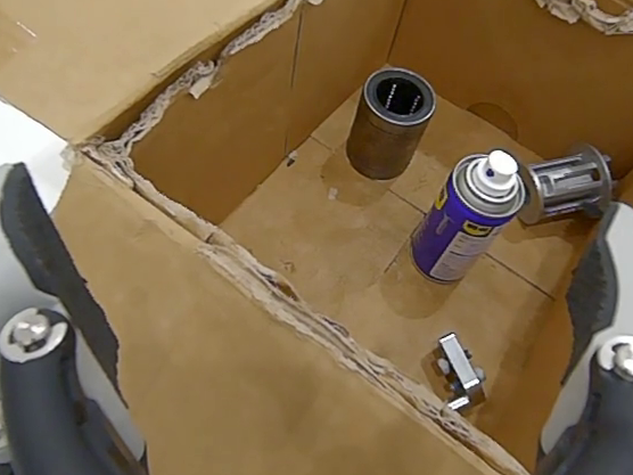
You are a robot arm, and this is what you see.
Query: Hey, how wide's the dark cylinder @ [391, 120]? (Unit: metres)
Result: I'd say 0.048 m.
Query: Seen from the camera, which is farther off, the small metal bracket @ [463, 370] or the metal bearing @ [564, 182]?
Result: The metal bearing is the farther one.
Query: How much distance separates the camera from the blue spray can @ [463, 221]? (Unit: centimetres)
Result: Close to 31.6 cm.
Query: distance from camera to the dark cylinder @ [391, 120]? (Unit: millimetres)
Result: 358 mm from the camera.
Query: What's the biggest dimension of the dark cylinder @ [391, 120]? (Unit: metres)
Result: That's around 0.083 m.
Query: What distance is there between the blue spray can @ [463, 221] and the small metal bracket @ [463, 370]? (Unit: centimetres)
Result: Somewhere around 9.0 cm.
